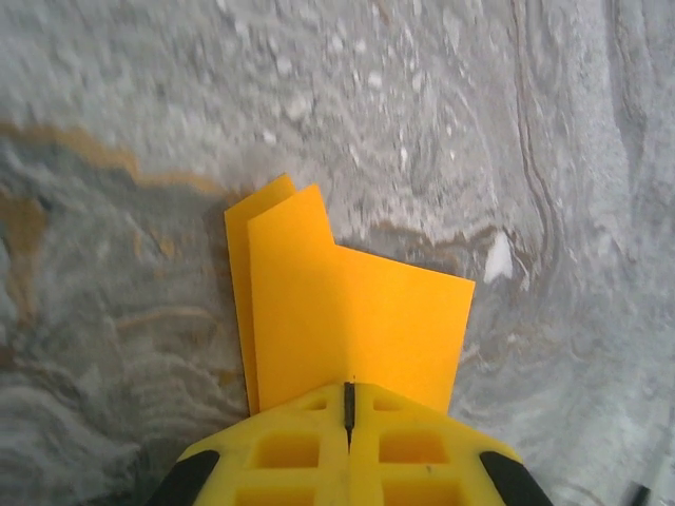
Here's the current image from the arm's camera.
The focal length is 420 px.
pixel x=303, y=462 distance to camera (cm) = 7.2
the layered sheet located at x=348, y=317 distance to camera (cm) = 9.0
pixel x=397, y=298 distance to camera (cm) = 10.1
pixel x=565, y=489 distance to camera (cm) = 24.9
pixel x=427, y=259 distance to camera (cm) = 11.4
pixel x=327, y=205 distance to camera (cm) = 8.6
